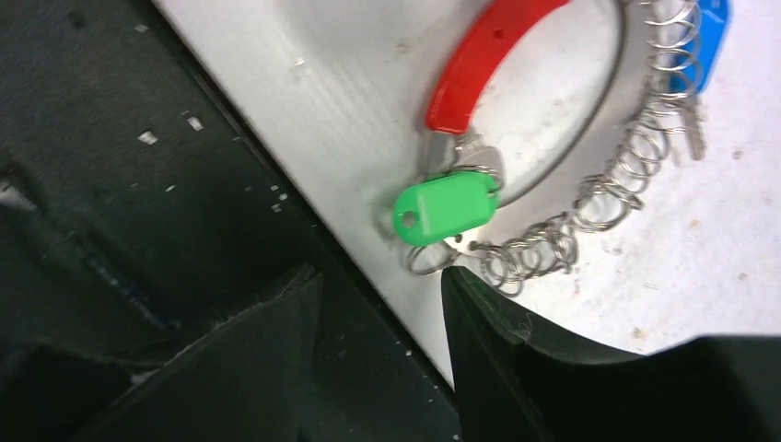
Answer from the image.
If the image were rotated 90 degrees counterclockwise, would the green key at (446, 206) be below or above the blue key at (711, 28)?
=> below
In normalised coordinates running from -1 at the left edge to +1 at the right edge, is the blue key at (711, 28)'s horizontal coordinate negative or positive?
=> positive
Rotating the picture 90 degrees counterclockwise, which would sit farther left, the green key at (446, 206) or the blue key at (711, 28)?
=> the blue key
